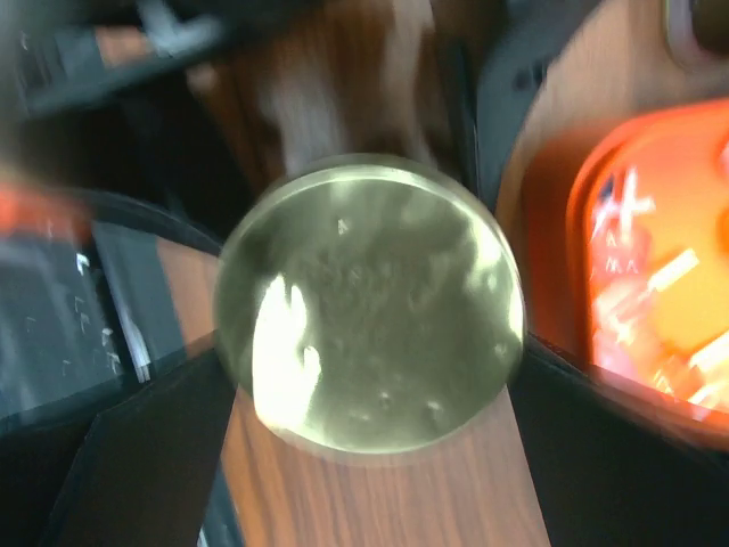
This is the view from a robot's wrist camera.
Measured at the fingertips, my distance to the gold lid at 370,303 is 3.5cm.
